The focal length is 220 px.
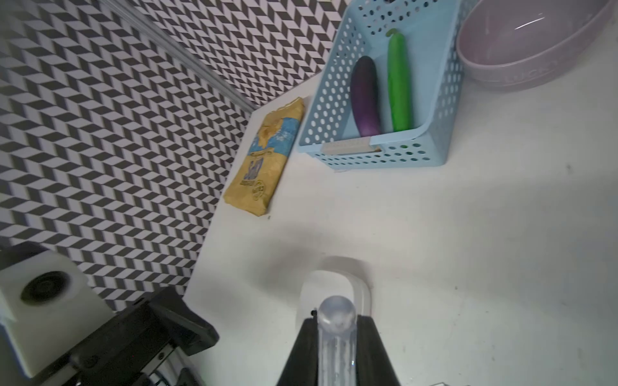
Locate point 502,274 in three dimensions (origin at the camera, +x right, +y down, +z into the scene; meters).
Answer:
(0.155, 0.060, 0.188)

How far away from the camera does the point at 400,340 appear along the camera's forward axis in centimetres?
22.1

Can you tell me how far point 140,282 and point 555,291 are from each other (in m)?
0.796

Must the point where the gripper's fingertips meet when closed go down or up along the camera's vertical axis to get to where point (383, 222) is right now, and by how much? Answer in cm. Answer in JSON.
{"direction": "up", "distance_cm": 2.6}

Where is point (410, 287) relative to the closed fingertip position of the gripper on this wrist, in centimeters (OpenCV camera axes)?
(9.2, 3.6, 13.7)

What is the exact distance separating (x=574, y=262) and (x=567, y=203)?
0.046 meters

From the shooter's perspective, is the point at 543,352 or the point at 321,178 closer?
the point at 543,352

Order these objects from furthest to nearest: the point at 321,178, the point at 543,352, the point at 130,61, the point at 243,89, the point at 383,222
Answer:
the point at 243,89
the point at 130,61
the point at 321,178
the point at 383,222
the point at 543,352

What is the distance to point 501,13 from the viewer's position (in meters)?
0.238

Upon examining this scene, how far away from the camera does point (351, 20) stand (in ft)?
1.282

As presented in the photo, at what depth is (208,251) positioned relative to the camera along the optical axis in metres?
0.599

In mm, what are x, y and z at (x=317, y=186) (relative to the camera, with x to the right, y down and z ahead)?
(-12, -26, 391)

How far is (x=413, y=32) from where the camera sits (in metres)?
0.367

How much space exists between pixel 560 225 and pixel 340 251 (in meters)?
0.221

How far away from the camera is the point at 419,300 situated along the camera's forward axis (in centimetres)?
22.3

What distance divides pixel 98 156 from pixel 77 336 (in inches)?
21.13

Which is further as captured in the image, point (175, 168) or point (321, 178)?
point (175, 168)

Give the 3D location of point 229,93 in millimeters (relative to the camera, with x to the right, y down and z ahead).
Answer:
(-325, -346, 740)

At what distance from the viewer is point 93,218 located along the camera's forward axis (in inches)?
20.15

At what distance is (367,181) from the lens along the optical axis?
1.051 ft

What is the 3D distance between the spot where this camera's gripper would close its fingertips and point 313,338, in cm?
2.1

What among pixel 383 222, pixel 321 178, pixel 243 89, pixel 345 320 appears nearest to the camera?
pixel 345 320

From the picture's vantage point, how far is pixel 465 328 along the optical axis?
0.629 feet

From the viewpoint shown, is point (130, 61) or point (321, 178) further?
point (130, 61)

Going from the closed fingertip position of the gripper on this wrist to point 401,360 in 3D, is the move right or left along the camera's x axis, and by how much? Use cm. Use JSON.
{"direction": "right", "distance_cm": 7.5}

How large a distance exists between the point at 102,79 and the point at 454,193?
793 mm

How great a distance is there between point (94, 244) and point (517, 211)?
79.4cm
